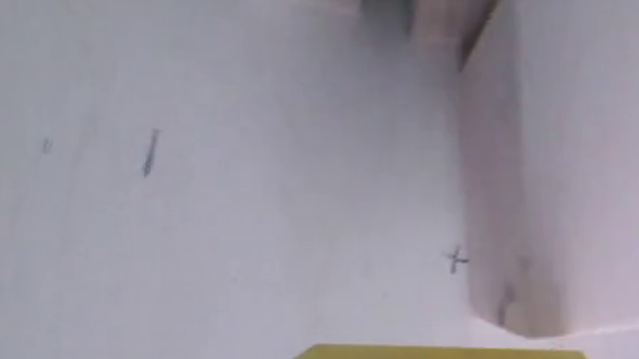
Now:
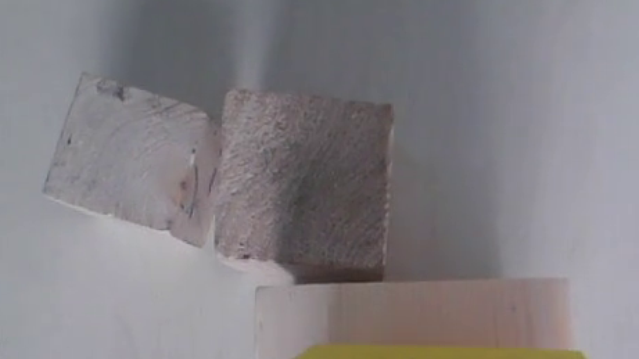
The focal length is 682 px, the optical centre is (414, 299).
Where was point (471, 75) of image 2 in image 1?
out of view
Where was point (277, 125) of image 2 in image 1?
out of view
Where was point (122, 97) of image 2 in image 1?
out of view
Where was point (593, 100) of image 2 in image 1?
out of view
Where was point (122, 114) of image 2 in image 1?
out of view
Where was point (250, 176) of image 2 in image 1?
out of view
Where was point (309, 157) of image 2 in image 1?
out of view
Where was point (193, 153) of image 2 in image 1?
out of view
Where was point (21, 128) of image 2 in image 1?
out of view
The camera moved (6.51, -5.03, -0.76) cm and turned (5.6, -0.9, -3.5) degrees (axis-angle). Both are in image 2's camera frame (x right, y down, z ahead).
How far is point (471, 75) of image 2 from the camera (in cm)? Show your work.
In image 1: out of view, so can't triangulate
Estimated depth: about 25.7 cm
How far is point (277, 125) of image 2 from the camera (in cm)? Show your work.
In image 1: out of view, so can't triangulate
Estimated depth: about 20.2 cm
